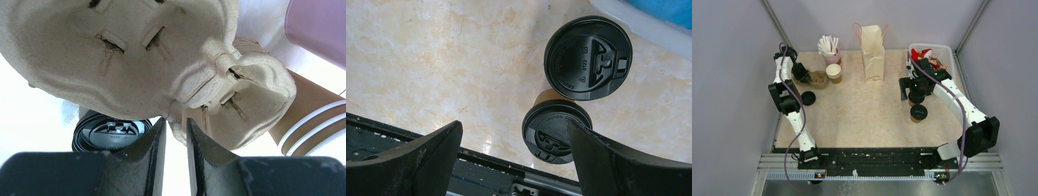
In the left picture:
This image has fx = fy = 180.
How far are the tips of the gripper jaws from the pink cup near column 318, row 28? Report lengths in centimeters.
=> ~15.7 cm
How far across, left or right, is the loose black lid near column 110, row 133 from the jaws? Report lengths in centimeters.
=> 7.7 cm left
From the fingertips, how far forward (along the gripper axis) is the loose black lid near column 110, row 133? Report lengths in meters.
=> ~0.021 m
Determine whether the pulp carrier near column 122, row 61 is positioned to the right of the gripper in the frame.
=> No
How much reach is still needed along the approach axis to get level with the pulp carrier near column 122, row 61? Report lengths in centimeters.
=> ~3.3 cm
